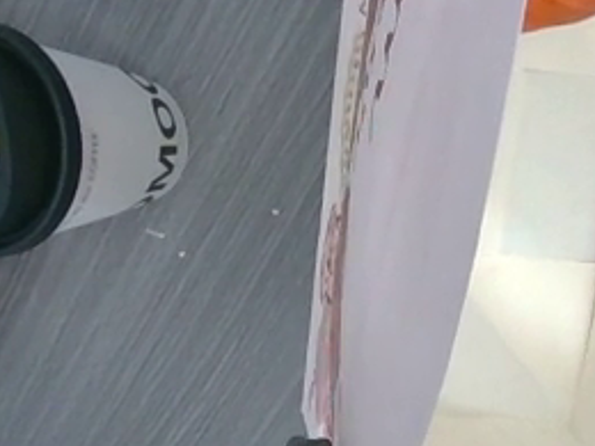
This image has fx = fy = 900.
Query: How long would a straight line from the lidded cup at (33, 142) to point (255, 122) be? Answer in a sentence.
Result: The distance from the lidded cup at (33, 142) to point (255, 122) is 122 mm.
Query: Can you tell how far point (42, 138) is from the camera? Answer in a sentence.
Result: In camera coordinates, point (42, 138) has a depth of 339 mm.
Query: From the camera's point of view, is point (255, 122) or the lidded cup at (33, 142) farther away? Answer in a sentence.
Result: Of the lidded cup at (33, 142) and point (255, 122), the one sitting further away is point (255, 122).
